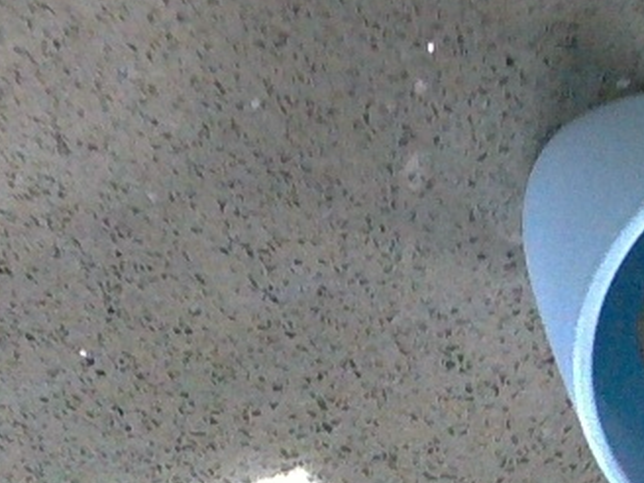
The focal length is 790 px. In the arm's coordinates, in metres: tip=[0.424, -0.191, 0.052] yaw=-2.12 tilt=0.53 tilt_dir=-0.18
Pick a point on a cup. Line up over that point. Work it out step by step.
Cup: pixel (601, 252)
Going straight down, the gripper lands at: (343, 201)
Error right in the image ≈ 0.044 m
Error up in the image ≈ 0.005 m, after correcting for the viewing angle (in raw pixels, the point is below the landing spot)
Image right, in the arm's axes = (cos(yaw), sin(yaw)) = (cos(-2.12), sin(-2.12)) = (-0.522, -0.853)
Image up, in the arm's axes = (-sin(yaw), cos(yaw)) = (0.853, -0.522)
Move = error right × image right + error up × image up = 0.044 × (-0.522, -0.853) + 0.005 × (0.853, -0.522) = (-0.019, -0.040) m
Target = tip + move = (0.424, -0.191) + (-0.019, -0.040) = (0.405, -0.231) m
Length of the move = √((-0.019)² + (-0.040)²) = 0.044 m
Lined up before moving (within 0.02 m)? 0.044 ≥ 0.02, so no
